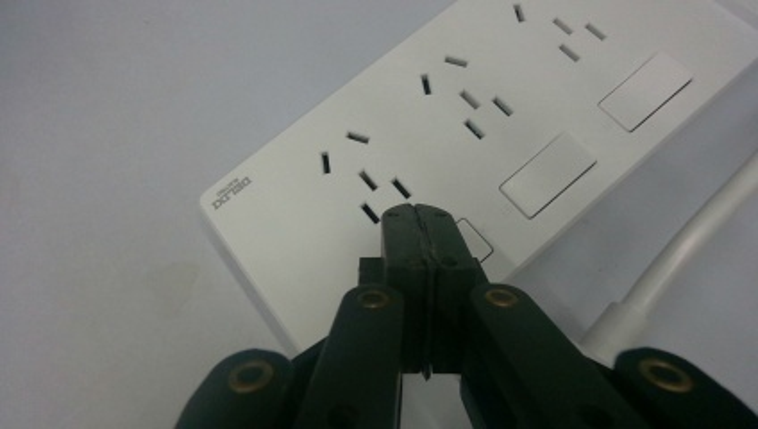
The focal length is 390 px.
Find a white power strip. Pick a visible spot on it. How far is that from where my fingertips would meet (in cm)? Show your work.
Where the fingertips would meet: pixel (409, 236), depth ≈ 11.2 cm
White power strip: pixel (512, 111), depth ≈ 12.9 cm
Ahead = object depth - fingertip depth = 12.9 - 11.2 = 1.7 cm
Right of the fingertips ≈ 3.6 cm
Down from the fingertips ≈ -4.1 cm
Total distance = √(ahead² + right² + down²) = √(1.7² + 3.6² + (-4.1)²) = 5.7 cm
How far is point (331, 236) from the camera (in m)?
0.123
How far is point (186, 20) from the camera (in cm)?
18.5
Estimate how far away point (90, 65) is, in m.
0.183
